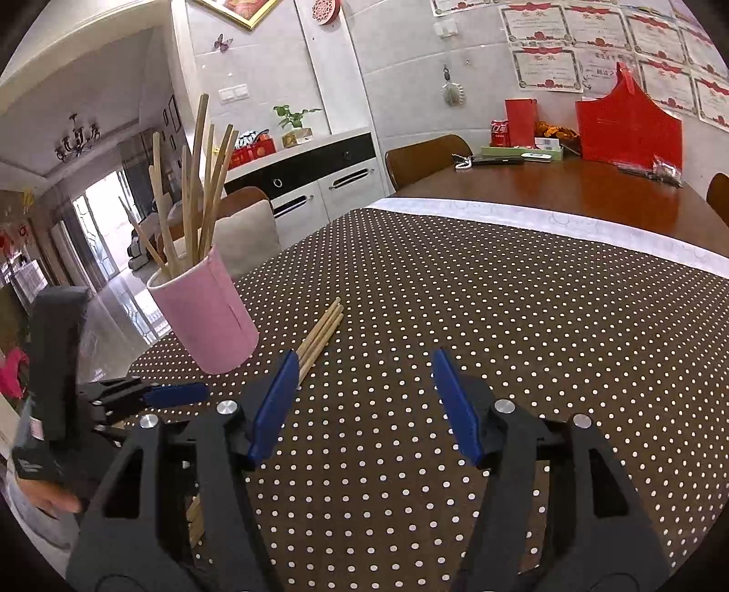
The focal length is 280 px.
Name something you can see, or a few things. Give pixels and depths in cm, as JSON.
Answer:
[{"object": "red packets", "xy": [520, 121], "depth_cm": 76.3}]

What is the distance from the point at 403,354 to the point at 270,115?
1.506 metres

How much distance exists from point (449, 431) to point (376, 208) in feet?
1.483

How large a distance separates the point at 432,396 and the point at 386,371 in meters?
0.042

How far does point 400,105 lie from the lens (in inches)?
46.93

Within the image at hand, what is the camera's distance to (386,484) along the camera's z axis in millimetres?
129

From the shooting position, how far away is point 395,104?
120.1 centimetres

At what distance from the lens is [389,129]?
4.321ft

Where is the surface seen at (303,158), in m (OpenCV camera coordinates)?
(-0.272, -0.542, 1.141)

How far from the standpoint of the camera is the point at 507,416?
0.218 ft

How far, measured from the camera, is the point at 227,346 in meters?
0.232

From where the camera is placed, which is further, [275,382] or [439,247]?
[439,247]

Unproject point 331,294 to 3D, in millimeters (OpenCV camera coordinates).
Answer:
(-38, 15, 311)

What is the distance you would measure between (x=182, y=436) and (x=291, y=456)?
11.7 cm

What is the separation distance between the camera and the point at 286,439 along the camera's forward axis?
167 mm

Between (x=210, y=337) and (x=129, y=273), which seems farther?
(x=129, y=273)

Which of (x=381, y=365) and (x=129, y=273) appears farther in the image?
(x=129, y=273)

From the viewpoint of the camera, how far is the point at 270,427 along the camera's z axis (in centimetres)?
7.6
